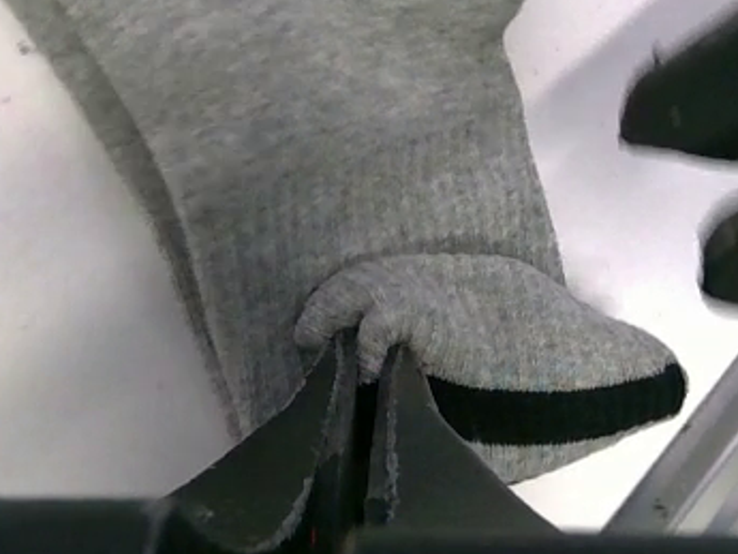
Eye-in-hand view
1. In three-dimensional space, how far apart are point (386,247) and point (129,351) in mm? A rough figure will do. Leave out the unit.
49
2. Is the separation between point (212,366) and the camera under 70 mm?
No.
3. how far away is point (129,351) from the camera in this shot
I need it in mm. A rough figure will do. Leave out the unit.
139
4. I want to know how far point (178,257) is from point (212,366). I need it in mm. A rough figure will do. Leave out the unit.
20
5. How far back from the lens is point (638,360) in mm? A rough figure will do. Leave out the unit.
164
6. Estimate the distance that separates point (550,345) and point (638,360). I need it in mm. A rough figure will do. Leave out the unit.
21
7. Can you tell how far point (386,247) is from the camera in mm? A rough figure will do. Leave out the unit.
157
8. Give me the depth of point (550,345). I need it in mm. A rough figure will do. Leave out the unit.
157
